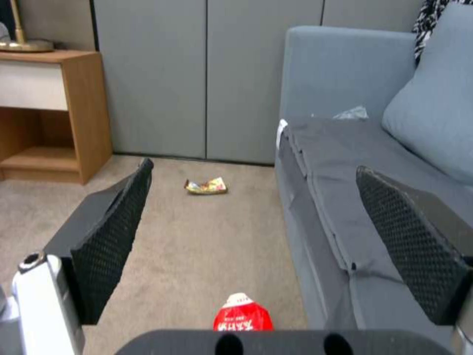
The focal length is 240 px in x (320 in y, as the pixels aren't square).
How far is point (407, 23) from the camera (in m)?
1.153
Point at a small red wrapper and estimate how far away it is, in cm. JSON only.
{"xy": [240, 314], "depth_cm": 57.0}
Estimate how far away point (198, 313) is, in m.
0.646
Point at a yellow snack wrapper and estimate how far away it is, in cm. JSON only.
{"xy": [216, 186], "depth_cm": 114.4}
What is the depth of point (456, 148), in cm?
61.2
